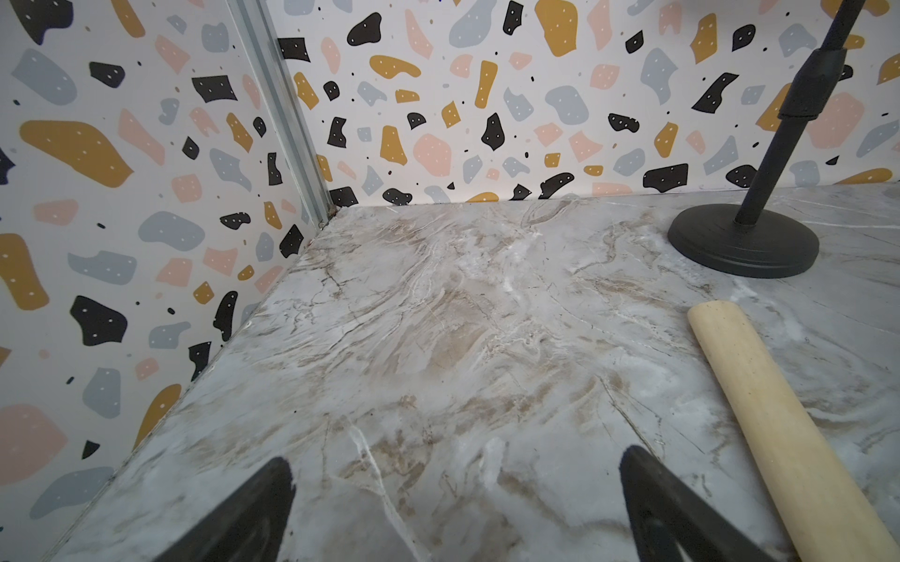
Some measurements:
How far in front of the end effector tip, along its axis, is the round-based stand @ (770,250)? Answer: About 0.207 meters.
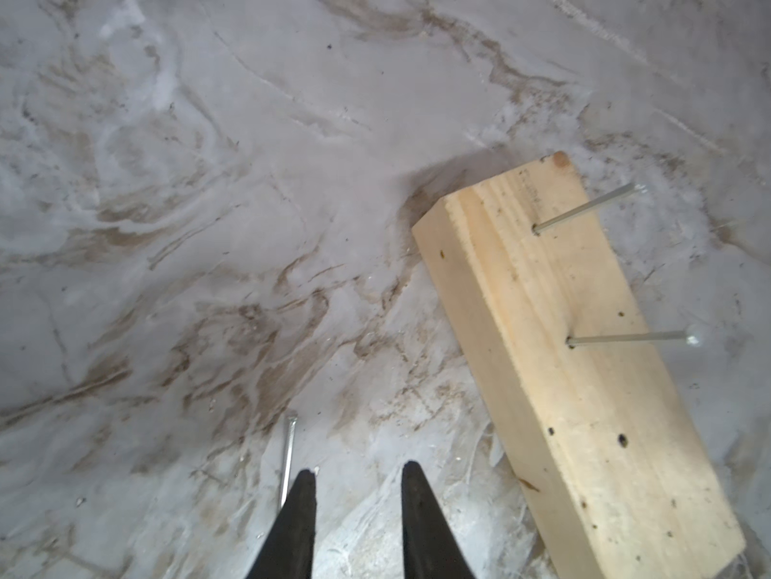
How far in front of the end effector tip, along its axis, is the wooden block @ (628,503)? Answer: About 0.029 meters.
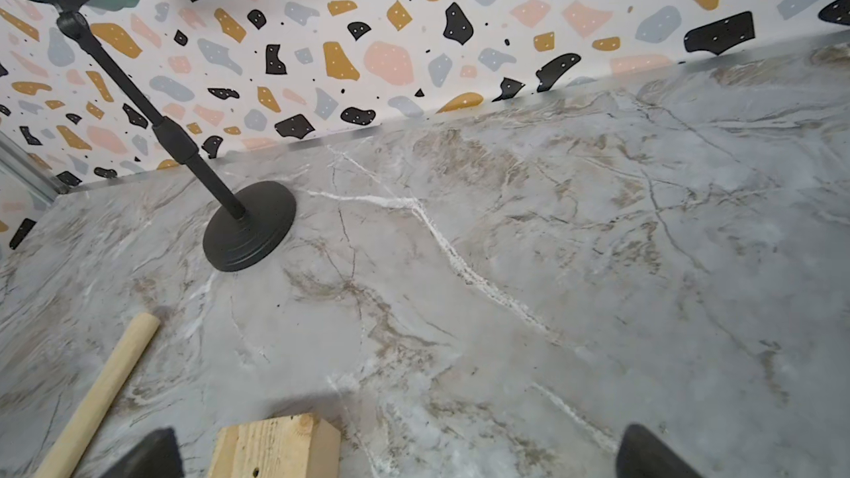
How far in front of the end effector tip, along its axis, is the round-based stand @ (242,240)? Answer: About 0.350 meters.
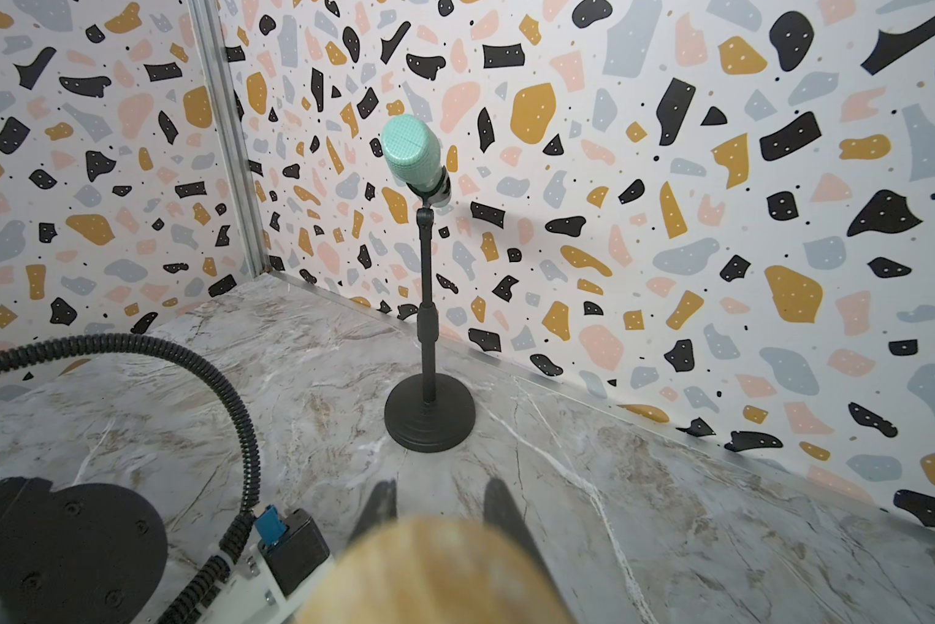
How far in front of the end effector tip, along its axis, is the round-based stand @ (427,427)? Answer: About 0.296 meters.
